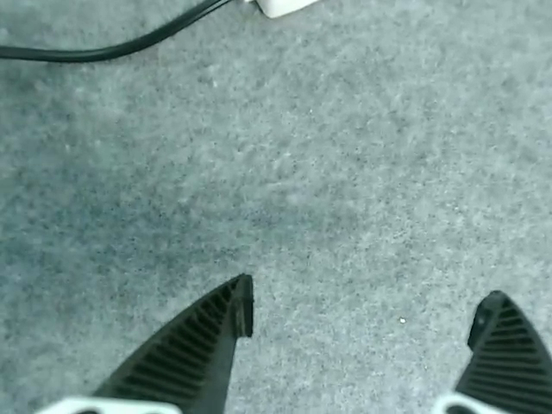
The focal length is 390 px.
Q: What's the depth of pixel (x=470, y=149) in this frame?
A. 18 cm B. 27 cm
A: A. 18 cm
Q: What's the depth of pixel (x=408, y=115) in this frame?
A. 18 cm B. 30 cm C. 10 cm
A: A. 18 cm
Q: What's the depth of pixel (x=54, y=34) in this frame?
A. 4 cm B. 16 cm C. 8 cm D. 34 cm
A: B. 16 cm
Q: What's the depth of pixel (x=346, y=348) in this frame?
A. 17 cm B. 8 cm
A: A. 17 cm
